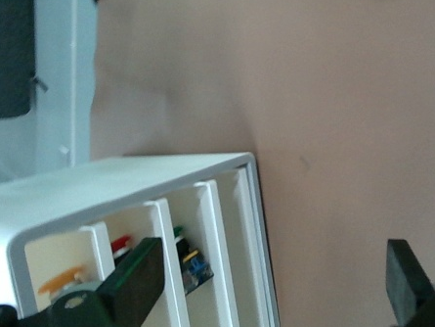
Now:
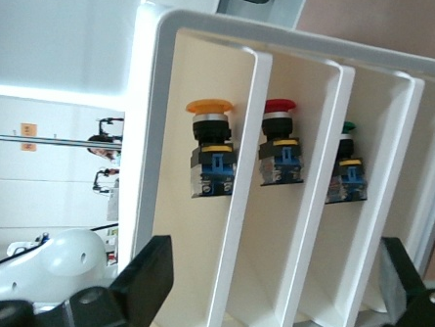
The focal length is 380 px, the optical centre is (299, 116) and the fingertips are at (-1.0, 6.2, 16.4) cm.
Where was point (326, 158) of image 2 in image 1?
[171, 264]
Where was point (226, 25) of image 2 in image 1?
[61, 222]
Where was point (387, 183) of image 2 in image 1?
[222, 257]
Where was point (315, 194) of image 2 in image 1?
[175, 295]
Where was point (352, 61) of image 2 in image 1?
[162, 193]
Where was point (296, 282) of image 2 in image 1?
out of view
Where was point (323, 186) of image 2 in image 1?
[178, 285]
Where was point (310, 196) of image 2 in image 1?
[172, 298]
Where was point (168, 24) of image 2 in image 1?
[16, 247]
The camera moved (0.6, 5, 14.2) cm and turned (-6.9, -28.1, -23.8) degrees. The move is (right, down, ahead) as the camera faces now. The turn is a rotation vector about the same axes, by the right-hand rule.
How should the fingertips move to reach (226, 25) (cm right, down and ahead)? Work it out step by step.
Same point in image 1: (61, 222)
Lens distortion: small
Without the rotation = (61, 222) rotated by (6.9, 28.1, 23.8) degrees = (261, 110)
Disparity in y = 110 - 25 = 85 px
Pixels from centre = 110 - 116 = -6 px
Depth = (focal length * move down - pixels from centre * move ahead) / disparity = (380 * 5 - (-6) * 14.2) / 85 = (1900 - (-85.2)) / 85 = 1985.2 / 85 = 23.4 cm
Right of the camera = (x - centre x) * depth / focal length = (226 - 299) * 23.4 / 380 = -4.5 cm
Down from the camera = (y - centre y) * depth / focal length = (25 - 116) * 23.4 / 380 = -5.6 cm
Offset = (right, down, depth) - fingertips = (-4.5, -5.6, 23.4) - (-1.0, 6.2, 16.4) = (-3.5, -11.8, 7.0) cm
Between the fingers? no
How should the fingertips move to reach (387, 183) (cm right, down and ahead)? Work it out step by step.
Same point in image 1: (222, 257)
Lens distortion: small, but there's too little parallax to triangulate reliably
Depth by eye ~ 33.2 cm
Right of the camera = (x - centre x) * depth / focal length = (387 - 299) * 33.2 / 380 = 7.7 cm
Down from the camera = (y - centre y) * depth / focal length = (183 - 116) * 33.2 / 380 = 5.9 cm
Offset = (right, down, depth) - fingertips = (7.7, 5.9, 33.2) - (-1.0, 6.2, 16.4) = (8.7, -0.3, 16.8) cm
Between the fingers? no
